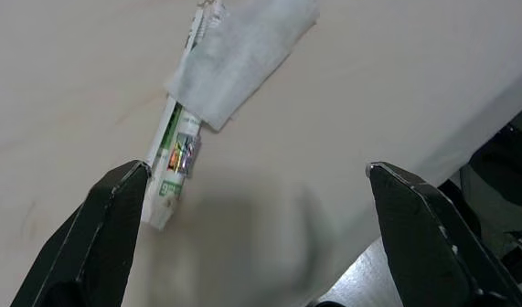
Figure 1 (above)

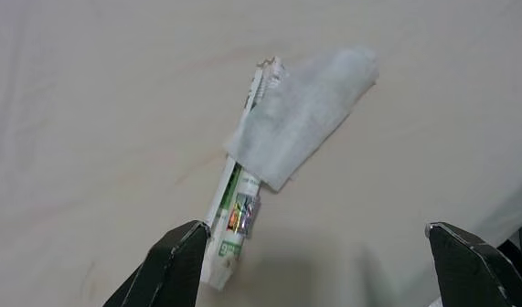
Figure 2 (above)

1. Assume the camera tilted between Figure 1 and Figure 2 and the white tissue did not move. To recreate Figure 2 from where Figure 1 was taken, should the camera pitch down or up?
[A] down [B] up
B
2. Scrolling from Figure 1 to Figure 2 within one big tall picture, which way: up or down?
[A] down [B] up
B
